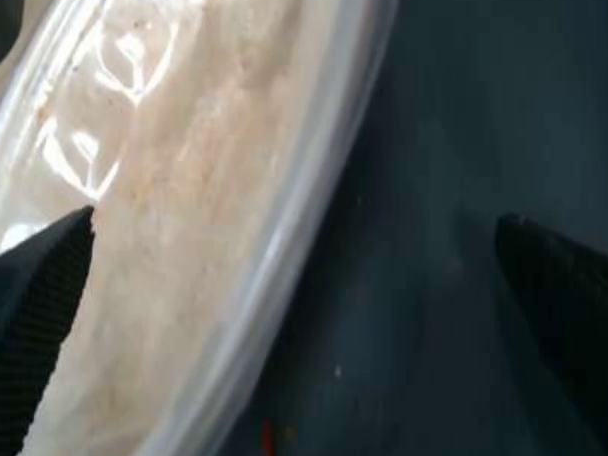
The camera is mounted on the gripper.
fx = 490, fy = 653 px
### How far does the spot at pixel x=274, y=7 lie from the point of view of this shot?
18.3 centimeters, roughly.

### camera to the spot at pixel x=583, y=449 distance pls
11.9 centimeters or so.

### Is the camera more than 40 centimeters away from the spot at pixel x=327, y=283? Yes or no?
No.

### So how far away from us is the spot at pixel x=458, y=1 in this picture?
Roughly 18.0 centimeters.

